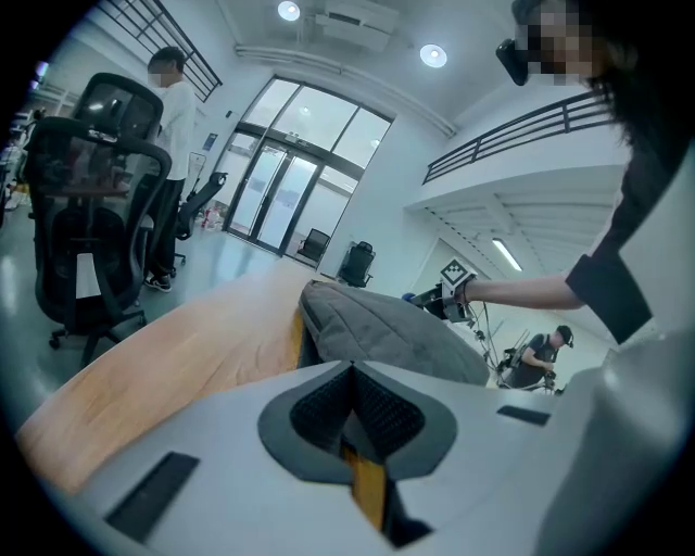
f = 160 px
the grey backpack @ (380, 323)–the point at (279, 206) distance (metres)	4.18
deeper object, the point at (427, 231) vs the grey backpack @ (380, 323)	point at (427, 231)
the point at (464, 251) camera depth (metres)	4.03
